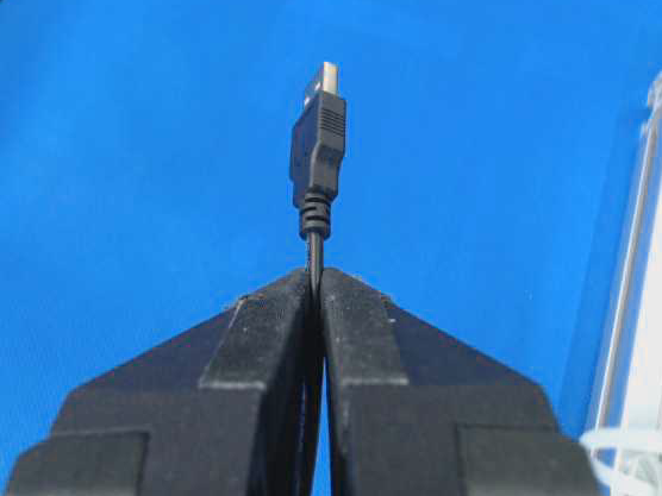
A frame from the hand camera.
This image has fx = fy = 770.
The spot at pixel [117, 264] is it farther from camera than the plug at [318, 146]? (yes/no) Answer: Yes
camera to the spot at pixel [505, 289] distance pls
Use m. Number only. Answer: 0.270
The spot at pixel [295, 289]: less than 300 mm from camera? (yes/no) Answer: Yes
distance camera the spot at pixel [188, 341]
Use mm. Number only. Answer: 102
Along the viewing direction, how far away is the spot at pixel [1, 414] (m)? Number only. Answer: 0.235
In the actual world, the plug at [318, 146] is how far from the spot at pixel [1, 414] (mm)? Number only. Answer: 141
